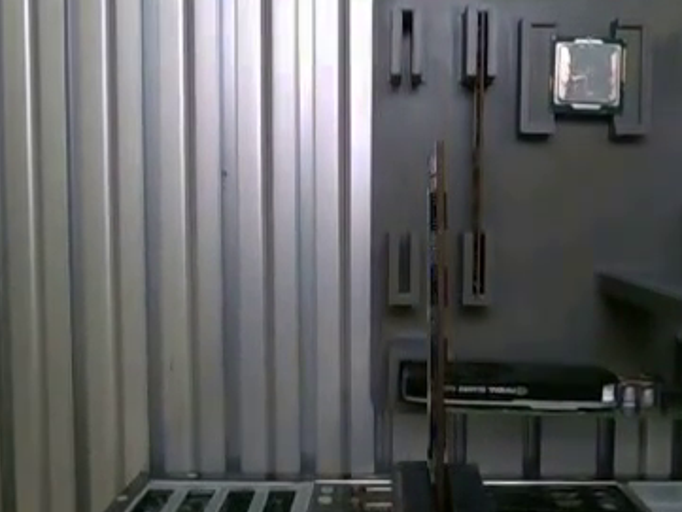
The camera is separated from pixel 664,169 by 36.8 cm.
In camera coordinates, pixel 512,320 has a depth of 37.6 cm.
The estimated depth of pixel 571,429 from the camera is 38.5 cm.
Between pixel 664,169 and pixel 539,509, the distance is 17.9 cm.
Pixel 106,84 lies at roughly 38.4 cm from the camera.
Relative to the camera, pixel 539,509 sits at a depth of 34.5 cm.
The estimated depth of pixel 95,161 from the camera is 38.6 cm.
